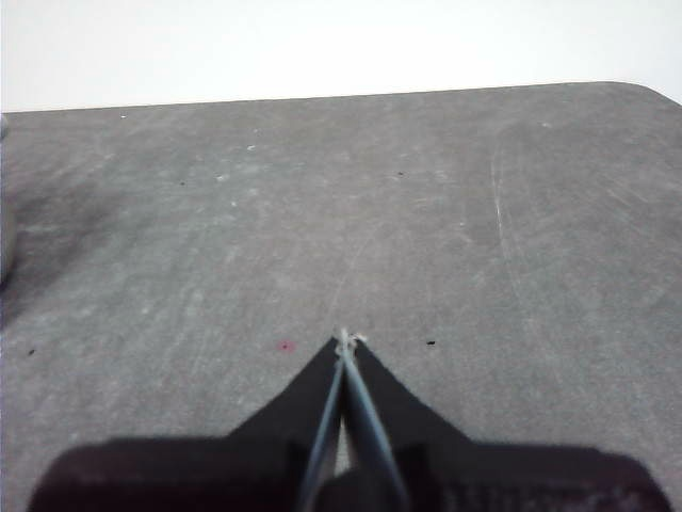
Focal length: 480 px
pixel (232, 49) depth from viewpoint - 67.5 centimeters
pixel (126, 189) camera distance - 48.5 centimeters
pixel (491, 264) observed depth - 35.3 centimeters
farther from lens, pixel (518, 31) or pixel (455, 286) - Pixel (518, 31)
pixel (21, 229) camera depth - 42.5 centimeters
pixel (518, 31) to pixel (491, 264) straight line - 46.3 centimeters
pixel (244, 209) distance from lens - 44.0 centimeters
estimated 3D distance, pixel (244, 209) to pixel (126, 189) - 13.8 centimeters
